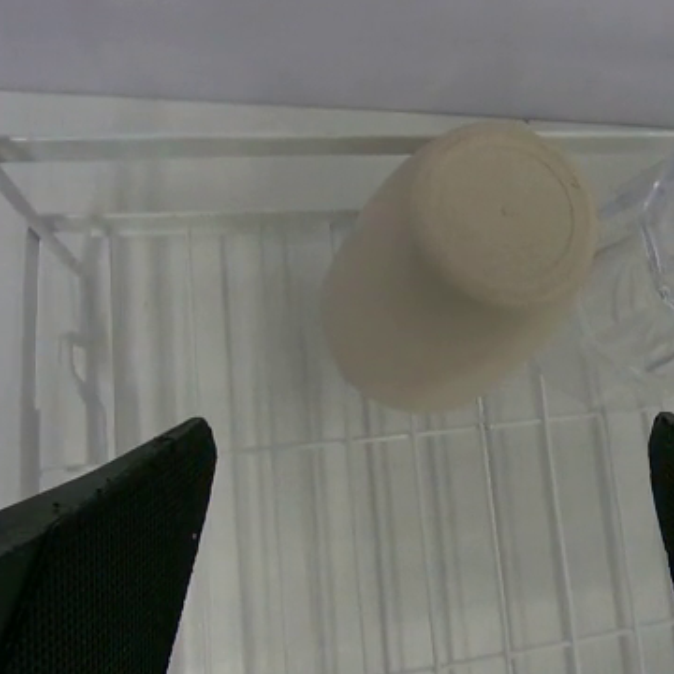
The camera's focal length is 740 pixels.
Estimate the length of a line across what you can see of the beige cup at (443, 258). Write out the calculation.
Real span ≈ 6.1 cm
Opposite edges: (373, 199), (544, 342)
Apparent span = √((544 − 373)² + (342 − 199)²) = 223 px
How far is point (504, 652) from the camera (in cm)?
30.8
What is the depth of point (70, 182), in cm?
31.0
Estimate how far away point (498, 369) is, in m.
0.221
